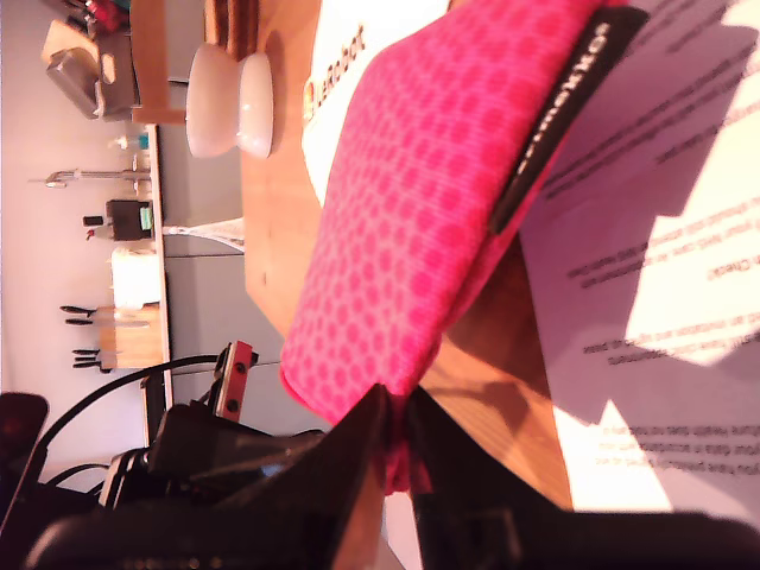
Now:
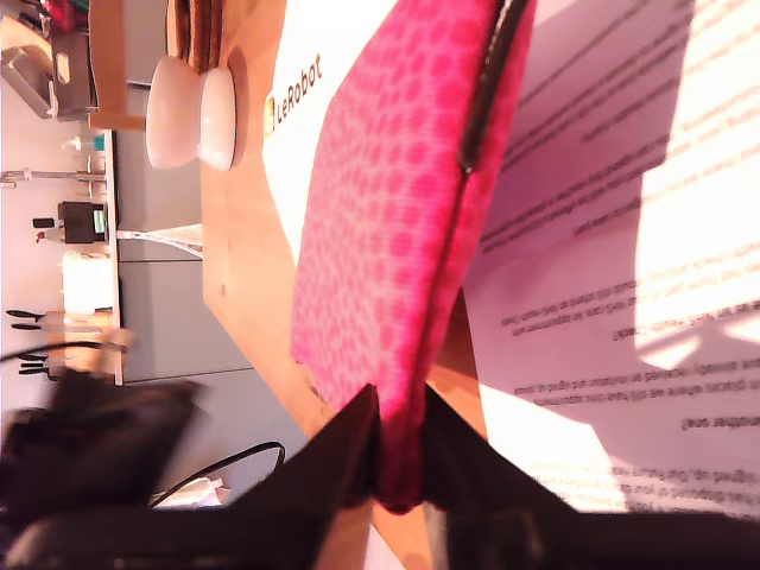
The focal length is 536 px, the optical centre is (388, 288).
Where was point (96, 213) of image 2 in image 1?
[143, 210]
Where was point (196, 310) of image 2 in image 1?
[239, 304]
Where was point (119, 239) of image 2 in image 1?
[164, 235]
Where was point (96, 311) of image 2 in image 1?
[145, 306]
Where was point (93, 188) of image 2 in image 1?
[138, 186]
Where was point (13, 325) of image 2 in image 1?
[67, 321]
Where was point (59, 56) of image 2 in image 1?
[105, 57]
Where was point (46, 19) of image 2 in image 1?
[92, 21]
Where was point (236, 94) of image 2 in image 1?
[274, 79]
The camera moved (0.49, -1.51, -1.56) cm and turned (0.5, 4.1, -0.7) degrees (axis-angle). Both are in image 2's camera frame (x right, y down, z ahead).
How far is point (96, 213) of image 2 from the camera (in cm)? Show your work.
Match in image 1: (143, 210)
Lens distortion: small
Corrected for the turn = (143, 210) rotated by (-0.5, -4.1, 0.7) degrees = (96, 209)
Parallax in y = 209 - 213 = -4 px, too small to triangulate
Depth by eye ≈ 264.1 cm
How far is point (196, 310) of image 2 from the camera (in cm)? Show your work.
Match in image 1: (239, 304)
Lens distortion: small
Corrected for the turn = (239, 304) rotated by (-0.5, -4.1, 0.7) degrees = (196, 307)
Parallax in y = 307 - 310 = -3 px, too small to triangulate
Depth by eye ≈ 261.4 cm
